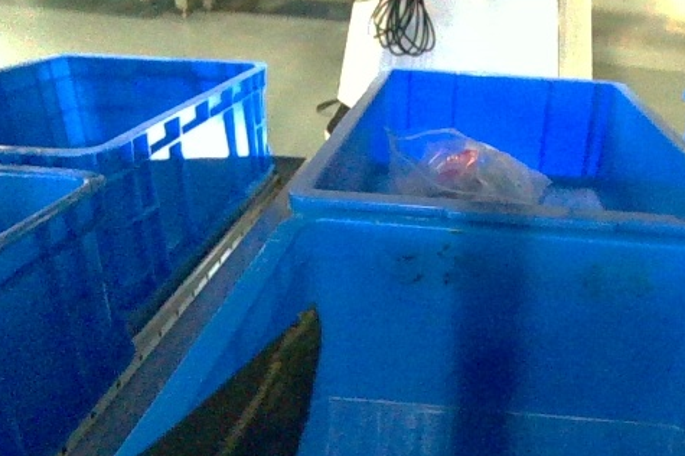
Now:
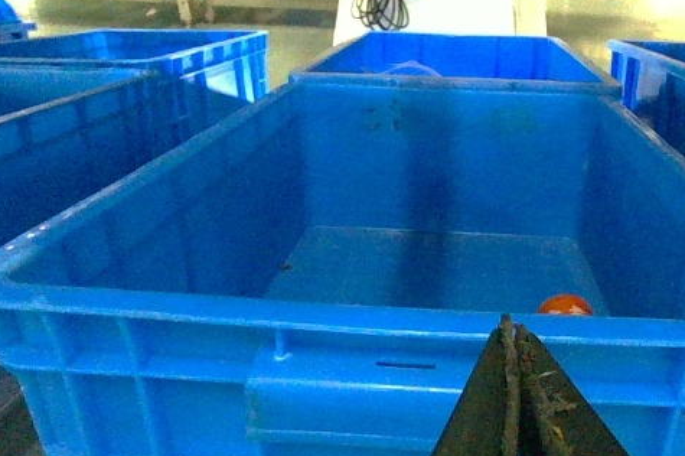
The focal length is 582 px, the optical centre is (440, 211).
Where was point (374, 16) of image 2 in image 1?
[393, 35]
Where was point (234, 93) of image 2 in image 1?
[223, 152]
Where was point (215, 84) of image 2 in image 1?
[197, 147]
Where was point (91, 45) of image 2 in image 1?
[49, 76]
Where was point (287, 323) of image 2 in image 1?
out of view
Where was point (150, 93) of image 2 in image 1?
[94, 211]
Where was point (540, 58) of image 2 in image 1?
[599, 111]
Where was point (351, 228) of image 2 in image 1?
[375, 402]
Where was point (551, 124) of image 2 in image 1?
[672, 285]
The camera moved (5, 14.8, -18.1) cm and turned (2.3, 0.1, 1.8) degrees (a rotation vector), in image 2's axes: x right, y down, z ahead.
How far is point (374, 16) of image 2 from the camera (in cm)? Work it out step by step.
Same point in image 1: (393, 35)
Lens distortion: small
Corrected for the turn = (393, 35) rotated by (-2.3, -0.1, -1.8) degrees = (387, 62)
Parallax in y = 62 - 16 = 46 px
Pixels from centre = 62 - 211 = -149 px
Depth = (focal length × move down - pixels from centre × move ahead) / parallax = (582 × 14.8 - (-149) × (-18.1)) / 46 = (8613.6 - 2696.9) / 46 = 5916.7 / 46 = 128.6 cm
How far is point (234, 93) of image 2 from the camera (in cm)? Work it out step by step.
Same point in image 1: (223, 152)
Lens distortion: small
Corrected for the turn = (223, 152) rotated by (-2.3, -0.1, -1.8) degrees = (221, 182)
Parallax in y = 182 - 93 = 89 px
Pixels from centre = 182 - 211 = -29 px
Depth = (focal length × move down - pixels from centre × move ahead) / parallax = (582 × 14.8 - (-29) × (-18.1)) / 89 = (8613.6 - 524.9) / 89 = 8088.7 / 89 = 90.9 cm
